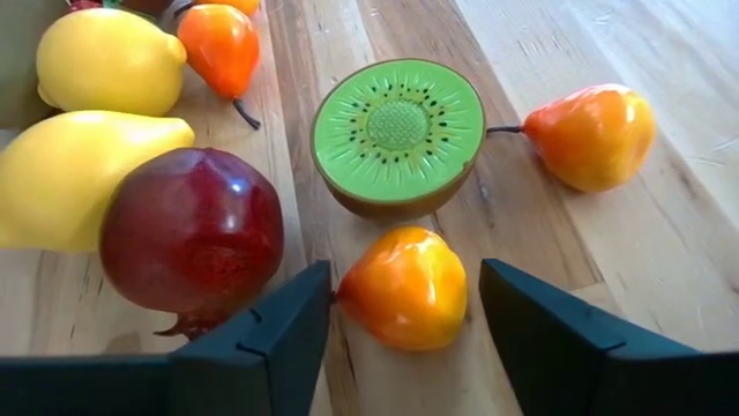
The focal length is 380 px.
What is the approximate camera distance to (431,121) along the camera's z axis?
0.106m

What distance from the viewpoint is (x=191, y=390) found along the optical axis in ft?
0.125

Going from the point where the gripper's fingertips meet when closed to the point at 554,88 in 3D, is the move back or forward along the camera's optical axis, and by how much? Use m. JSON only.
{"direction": "forward", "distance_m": 0.036}

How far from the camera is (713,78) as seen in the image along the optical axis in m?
0.139

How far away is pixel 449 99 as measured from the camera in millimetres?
109

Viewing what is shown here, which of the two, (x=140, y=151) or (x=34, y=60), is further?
(x=34, y=60)

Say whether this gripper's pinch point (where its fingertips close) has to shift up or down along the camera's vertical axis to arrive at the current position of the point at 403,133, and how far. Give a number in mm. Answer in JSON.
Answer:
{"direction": "up", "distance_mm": 40}

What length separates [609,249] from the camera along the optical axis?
116 millimetres

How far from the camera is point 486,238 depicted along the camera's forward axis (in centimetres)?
12.2

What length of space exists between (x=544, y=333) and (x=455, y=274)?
0.093 feet

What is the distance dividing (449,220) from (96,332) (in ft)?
0.408

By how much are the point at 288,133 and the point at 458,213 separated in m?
0.075

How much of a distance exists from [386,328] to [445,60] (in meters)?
0.117

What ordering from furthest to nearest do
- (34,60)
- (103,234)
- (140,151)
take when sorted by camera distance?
1. (34,60)
2. (140,151)
3. (103,234)

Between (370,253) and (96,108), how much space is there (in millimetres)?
110

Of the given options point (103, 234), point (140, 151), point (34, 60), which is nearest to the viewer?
point (103, 234)

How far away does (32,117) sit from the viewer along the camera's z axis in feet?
0.506

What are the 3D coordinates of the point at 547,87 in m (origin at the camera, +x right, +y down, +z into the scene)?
(0.067, -0.048, 0.146)

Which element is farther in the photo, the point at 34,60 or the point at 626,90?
the point at 34,60

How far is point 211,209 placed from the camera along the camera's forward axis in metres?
0.090

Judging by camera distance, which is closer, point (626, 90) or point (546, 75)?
point (626, 90)

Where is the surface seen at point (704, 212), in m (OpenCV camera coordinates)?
(0.104, 0.001, 0.117)

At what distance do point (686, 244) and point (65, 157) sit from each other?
0.185m

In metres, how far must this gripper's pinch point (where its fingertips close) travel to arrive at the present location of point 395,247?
0.017

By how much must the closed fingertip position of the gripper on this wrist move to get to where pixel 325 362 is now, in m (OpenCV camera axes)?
(-0.026, 0.027, 0.002)

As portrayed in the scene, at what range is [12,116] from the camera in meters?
0.149

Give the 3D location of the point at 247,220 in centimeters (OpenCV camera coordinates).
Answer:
(-3.3, 0.3, 9.4)
